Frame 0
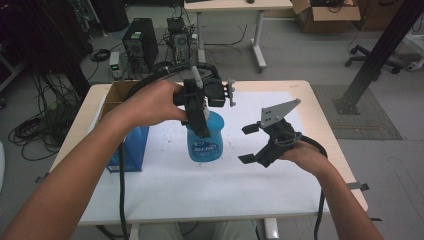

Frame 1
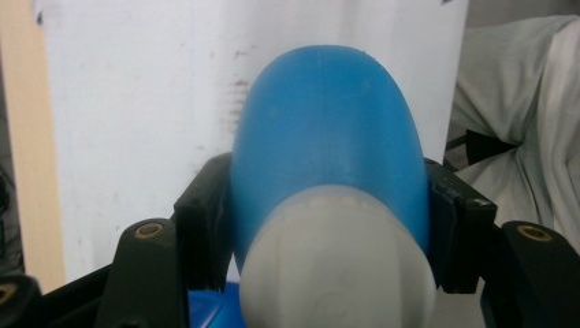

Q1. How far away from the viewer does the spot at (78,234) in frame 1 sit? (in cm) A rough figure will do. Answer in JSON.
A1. {"estimate_cm": 42}

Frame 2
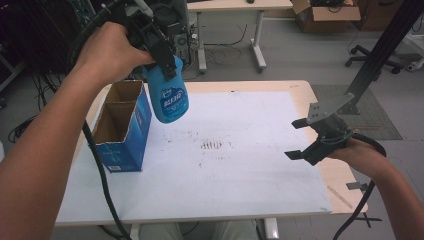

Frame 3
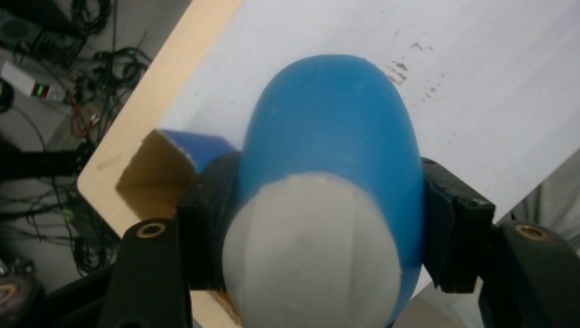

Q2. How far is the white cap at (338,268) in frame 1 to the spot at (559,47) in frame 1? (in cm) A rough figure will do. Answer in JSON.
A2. {"estimate_cm": 51}

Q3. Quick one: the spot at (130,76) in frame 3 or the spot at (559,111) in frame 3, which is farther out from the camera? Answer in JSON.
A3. {"estimate": "spot at (130,76) in frame 3"}

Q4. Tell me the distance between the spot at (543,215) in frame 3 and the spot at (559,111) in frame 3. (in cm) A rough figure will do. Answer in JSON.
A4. {"estimate_cm": 23}

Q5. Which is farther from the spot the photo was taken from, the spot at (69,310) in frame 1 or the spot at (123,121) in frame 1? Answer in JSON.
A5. {"estimate": "spot at (123,121) in frame 1"}

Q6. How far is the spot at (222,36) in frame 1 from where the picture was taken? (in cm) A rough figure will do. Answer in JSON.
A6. {"estimate_cm": 34}

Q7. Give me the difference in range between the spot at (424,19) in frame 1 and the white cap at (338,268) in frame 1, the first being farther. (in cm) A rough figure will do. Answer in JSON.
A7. {"estimate_cm": 25}

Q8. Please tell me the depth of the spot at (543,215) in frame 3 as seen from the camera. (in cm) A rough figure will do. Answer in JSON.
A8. {"estimate_cm": 51}

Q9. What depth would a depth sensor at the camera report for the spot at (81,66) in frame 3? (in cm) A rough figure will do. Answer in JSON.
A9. {"estimate_cm": 138}

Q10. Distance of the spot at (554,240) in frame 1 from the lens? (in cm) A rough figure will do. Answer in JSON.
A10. {"estimate_cm": 7}

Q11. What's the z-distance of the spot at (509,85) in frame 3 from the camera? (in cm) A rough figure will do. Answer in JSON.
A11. {"estimate_cm": 39}

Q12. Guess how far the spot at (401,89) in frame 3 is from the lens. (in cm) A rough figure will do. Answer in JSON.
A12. {"estimate_cm": 42}

